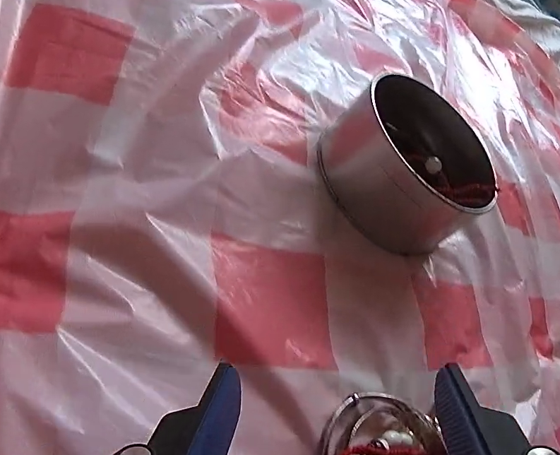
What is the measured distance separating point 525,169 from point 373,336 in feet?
0.969

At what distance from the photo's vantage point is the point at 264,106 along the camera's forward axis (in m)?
0.230

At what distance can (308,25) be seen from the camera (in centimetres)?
30.1

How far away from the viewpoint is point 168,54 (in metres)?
0.207

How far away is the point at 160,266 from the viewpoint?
163mm

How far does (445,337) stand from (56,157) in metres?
0.210

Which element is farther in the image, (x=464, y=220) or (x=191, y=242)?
(x=464, y=220)

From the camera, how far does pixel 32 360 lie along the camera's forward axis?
0.387ft

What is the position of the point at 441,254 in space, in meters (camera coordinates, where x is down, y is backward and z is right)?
(0.016, -0.257, 0.100)

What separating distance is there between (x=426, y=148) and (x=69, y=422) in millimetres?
249

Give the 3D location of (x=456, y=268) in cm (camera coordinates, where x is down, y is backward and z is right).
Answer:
(2.5, -25.6, 11.0)

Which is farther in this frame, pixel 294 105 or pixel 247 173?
pixel 294 105

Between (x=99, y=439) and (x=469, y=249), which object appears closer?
(x=99, y=439)

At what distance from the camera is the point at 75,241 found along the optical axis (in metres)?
0.152

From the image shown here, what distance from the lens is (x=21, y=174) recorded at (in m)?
0.151

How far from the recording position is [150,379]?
0.139 metres

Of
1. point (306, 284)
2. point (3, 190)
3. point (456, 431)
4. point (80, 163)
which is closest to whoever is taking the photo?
point (456, 431)

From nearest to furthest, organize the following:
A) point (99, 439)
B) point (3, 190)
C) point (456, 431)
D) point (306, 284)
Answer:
point (456, 431) < point (99, 439) < point (3, 190) < point (306, 284)

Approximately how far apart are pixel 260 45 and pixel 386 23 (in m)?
0.210

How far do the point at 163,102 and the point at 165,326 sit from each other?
10.3 cm

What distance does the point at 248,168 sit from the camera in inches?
8.07

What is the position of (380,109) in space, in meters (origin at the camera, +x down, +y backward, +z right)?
(-0.071, -0.248, 0.059)

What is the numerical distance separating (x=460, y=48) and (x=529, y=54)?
261 millimetres
